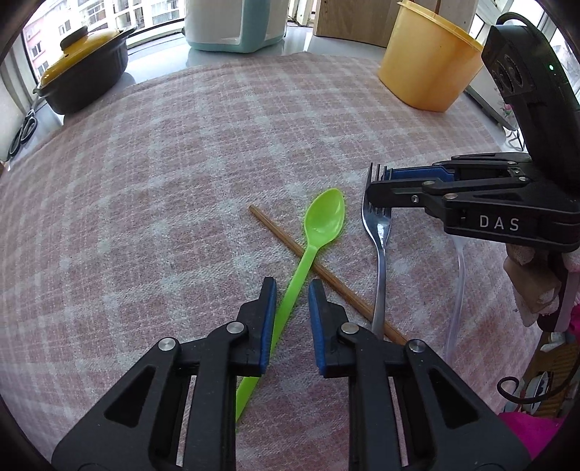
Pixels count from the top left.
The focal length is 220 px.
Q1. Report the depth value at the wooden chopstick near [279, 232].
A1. 0.139m.

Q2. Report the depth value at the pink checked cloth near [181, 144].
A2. 0.160m.

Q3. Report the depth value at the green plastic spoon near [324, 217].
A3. 0.144m.

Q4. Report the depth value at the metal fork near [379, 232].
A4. 0.151m.

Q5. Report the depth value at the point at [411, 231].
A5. 0.157m.

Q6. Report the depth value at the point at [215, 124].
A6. 0.173m.

